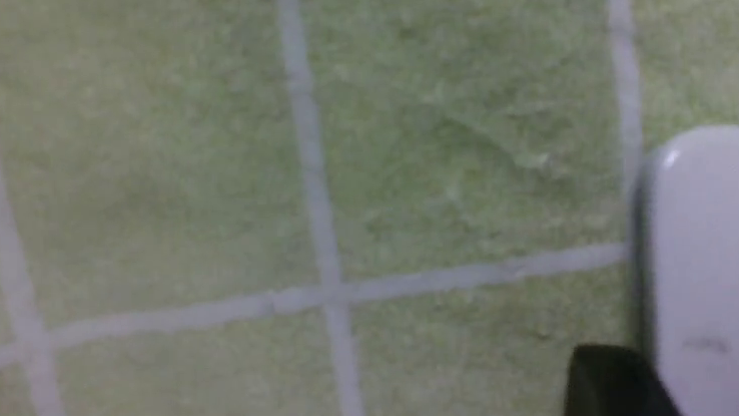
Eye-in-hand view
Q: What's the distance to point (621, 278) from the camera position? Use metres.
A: 0.108 m.
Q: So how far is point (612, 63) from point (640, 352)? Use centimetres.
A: 3.5 cm.
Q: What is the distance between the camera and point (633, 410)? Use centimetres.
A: 10.1 cm.
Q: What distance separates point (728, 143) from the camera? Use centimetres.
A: 10.3 cm.
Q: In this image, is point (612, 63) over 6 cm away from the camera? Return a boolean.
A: True
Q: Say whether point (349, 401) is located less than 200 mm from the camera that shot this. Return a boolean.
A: True
